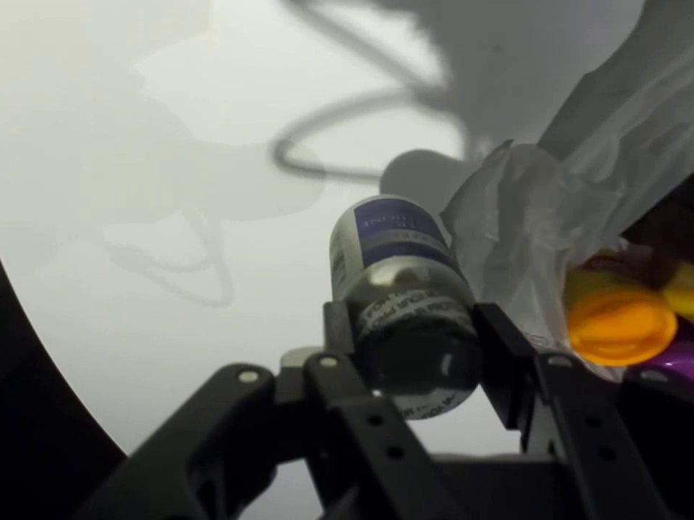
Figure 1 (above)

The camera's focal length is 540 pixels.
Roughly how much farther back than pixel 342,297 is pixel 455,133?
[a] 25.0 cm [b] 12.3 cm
[b]
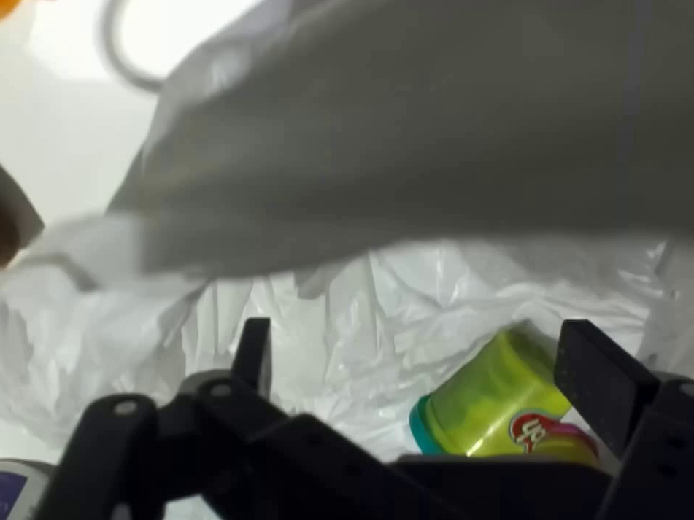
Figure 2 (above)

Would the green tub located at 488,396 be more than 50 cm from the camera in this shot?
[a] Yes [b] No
[b]
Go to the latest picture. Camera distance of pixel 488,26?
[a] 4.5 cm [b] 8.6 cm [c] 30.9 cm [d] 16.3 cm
[d]
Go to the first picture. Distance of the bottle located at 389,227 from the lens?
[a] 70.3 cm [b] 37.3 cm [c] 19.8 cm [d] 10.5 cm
[c]
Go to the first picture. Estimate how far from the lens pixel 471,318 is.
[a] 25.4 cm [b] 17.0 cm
[b]
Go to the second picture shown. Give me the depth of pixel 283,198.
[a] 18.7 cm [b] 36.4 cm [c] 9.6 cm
[a]
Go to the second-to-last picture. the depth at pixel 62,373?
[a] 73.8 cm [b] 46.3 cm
[b]
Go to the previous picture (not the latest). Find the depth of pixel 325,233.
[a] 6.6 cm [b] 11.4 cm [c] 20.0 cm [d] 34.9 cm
[d]
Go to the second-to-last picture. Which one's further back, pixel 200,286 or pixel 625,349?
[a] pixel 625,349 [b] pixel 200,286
[b]
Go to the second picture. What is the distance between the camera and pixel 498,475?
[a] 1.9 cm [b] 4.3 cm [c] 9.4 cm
[c]
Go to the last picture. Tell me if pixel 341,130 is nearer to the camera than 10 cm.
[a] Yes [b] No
[b]
